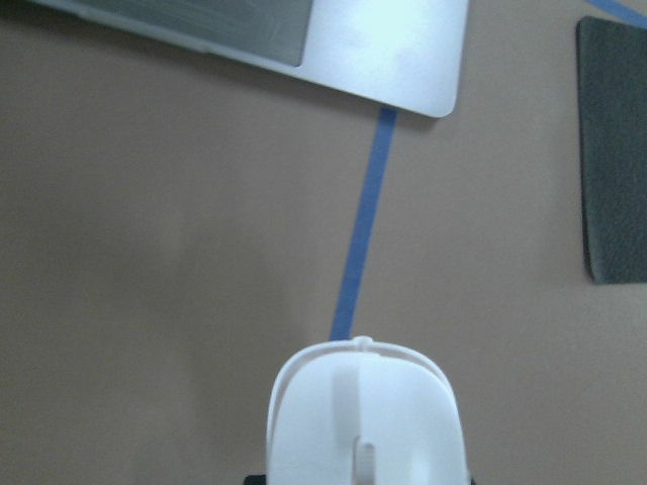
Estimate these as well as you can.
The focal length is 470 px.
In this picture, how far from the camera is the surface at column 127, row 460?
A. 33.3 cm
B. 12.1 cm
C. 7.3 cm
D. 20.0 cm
D

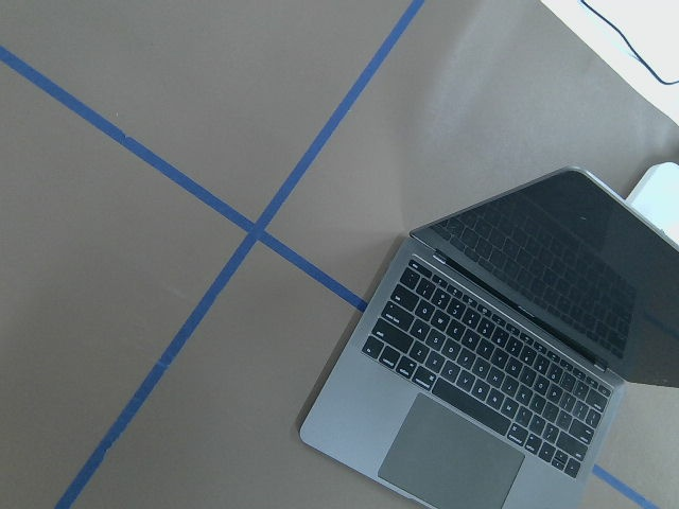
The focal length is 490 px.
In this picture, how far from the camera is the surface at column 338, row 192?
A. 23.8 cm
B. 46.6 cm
B

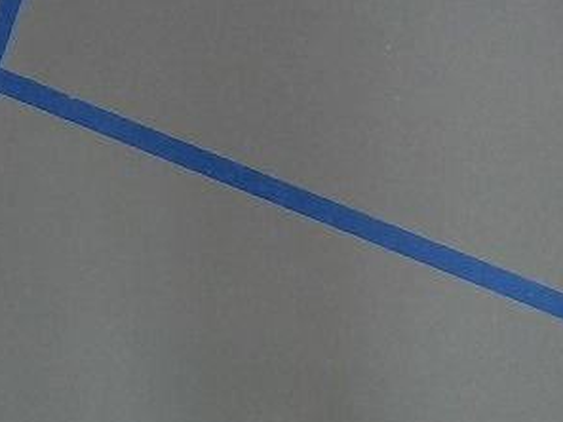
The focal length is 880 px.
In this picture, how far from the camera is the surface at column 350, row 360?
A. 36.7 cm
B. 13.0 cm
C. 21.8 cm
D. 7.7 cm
A

